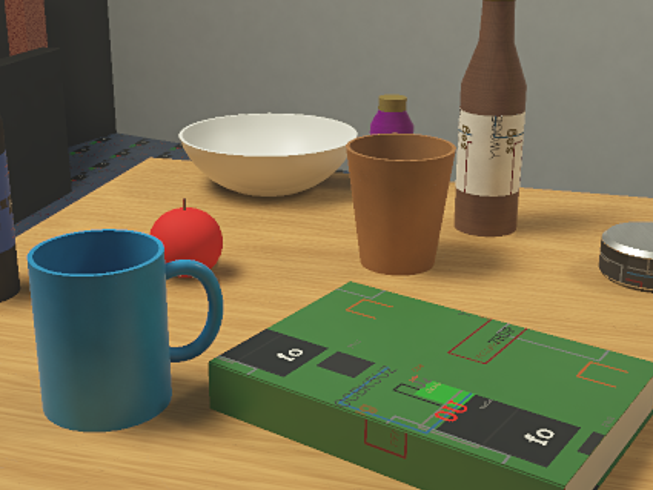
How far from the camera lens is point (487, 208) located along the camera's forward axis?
2.954 ft

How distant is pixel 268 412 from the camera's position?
0.584m

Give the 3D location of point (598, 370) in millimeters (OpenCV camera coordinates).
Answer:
(165, 76, 591)

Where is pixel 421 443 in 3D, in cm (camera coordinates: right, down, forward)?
(5.1, 10.6, 52.2)

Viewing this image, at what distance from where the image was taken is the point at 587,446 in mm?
513

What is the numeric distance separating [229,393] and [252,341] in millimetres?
43

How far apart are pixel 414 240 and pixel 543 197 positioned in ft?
0.900

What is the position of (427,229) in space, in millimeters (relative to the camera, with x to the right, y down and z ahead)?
(84, -13, 807)

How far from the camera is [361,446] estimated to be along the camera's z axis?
0.548m

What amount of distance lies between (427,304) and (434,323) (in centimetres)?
3.0

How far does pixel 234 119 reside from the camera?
3.669ft

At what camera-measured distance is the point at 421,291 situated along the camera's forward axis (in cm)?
79.0

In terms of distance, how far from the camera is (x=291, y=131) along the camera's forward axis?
44.34 inches

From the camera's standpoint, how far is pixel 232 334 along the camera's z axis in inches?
28.10

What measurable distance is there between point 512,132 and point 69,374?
474 mm

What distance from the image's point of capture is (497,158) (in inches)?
34.79
